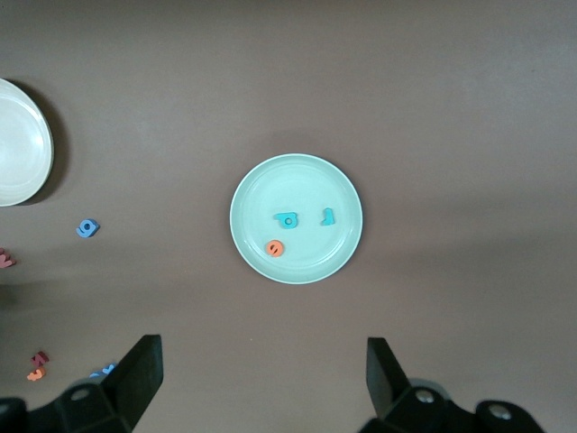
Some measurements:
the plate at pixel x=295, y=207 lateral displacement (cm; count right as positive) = 2.1
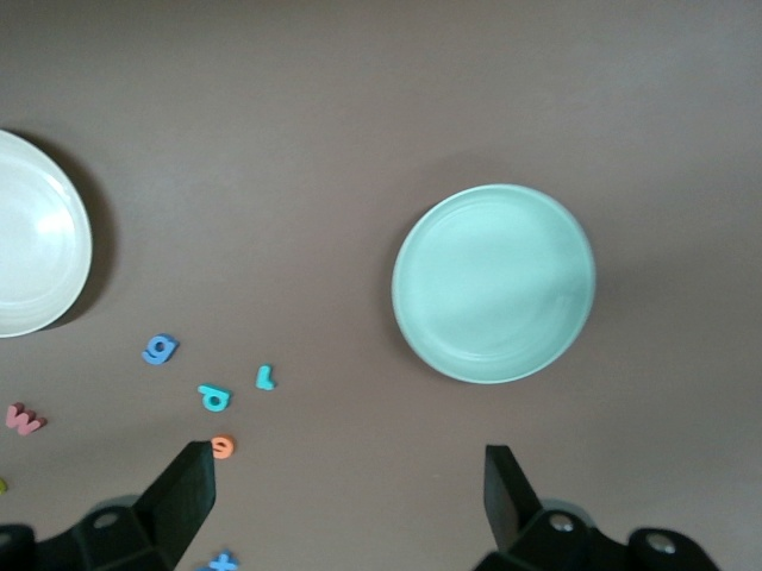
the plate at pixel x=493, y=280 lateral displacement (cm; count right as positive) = 12.6
